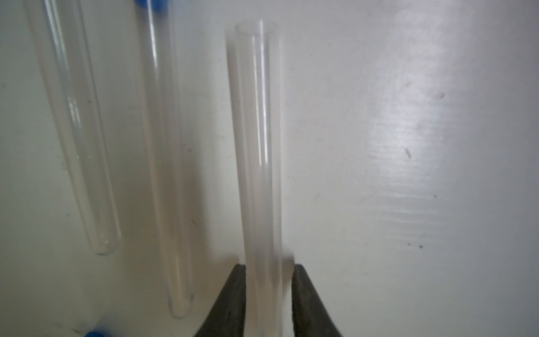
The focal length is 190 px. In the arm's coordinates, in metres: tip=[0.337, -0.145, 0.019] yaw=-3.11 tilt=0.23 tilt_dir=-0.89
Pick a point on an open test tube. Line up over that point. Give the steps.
Open test tube: at (258, 146)
Spot straight below the gripper: (270, 266)
Error right in the picture ≈ -0.005 m
Error up in the picture ≈ 0.060 m
Picture right, in the arm's axes = (cos(yaw), sin(yaw)) = (cos(-3.11), sin(-3.11)) = (-1.000, -0.032)
Picture up, in the arm's axes = (-sin(yaw), cos(yaw)) = (0.032, -1.000)
Move = error right × picture right + error up × picture up = -0.005 × (-1.000, -0.032) + 0.060 × (0.032, -1.000) = (0.007, -0.060) m
Target = tip + move = (0.337, -0.145) + (0.007, -0.060) = (0.344, -0.205) m
Length of the move = √(0.007² + (-0.060)²) = 0.060 m
Lined up to begin with (within 0.02 m)? 0.060 ≥ 0.02, so no
